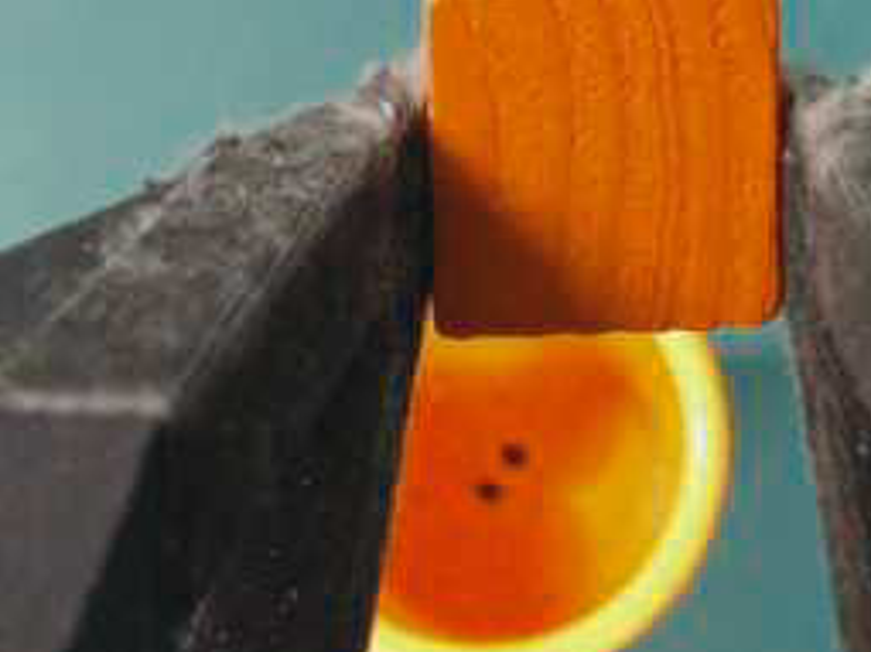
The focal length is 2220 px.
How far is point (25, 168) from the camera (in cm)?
34.9
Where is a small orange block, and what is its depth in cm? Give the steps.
Position in the image: (602, 87)
Edges: (433, 146), (777, 142)
Size in the image = sqrt((777 - 433)**2 + (146 - 142)**2) = 344 px
Physical size ~ 2.2 cm
Distance = focal length * physical size / size in the image = 2220 * 2.2 / 344 = 14.2 cm
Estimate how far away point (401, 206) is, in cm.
13.6
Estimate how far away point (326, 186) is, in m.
0.123
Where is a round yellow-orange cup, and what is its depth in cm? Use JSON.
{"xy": [565, 455], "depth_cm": 31.0}
